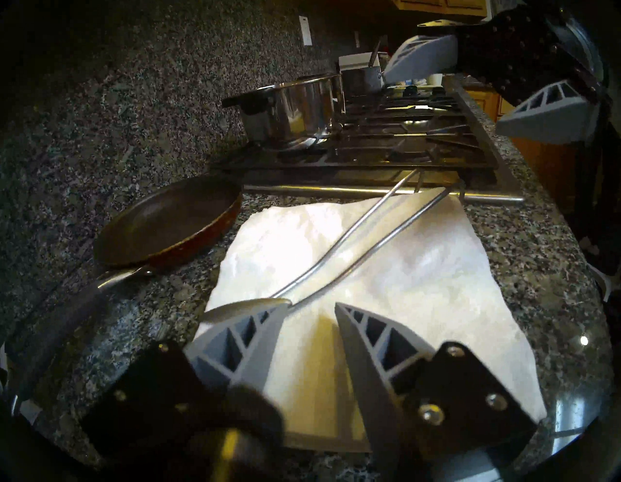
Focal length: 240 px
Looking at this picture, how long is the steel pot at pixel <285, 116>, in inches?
Approximately 7 in.

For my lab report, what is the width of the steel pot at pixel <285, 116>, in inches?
Approximately 4 in.

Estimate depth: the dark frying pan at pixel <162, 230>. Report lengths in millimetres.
Approximately 311 mm.

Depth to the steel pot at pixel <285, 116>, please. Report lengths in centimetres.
Approximately 36 cm.

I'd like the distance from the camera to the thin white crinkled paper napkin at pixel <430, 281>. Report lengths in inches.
Approximately 5 in.

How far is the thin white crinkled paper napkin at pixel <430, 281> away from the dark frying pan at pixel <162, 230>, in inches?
Approximately 13 in.

